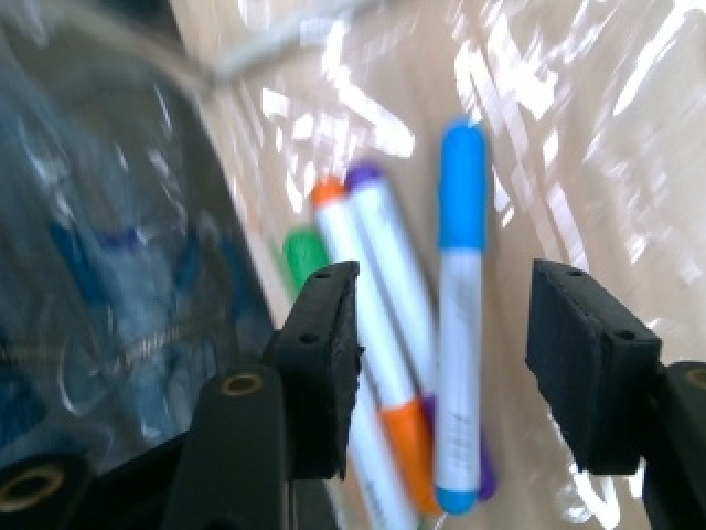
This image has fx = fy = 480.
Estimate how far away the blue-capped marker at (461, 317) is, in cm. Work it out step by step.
Actual span ≈ 1.4 cm
Opposite edges: (439, 317), (479, 318)
Span in the image = √((479 - 439)² + (318 - 317)²) = 40 px
Distance from the camera = focal length · actual span / span in the image = 480 · 1.4 / 40 = 16.8 cm
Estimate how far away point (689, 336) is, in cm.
17.5
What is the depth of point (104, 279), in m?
0.222
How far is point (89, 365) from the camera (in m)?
0.214
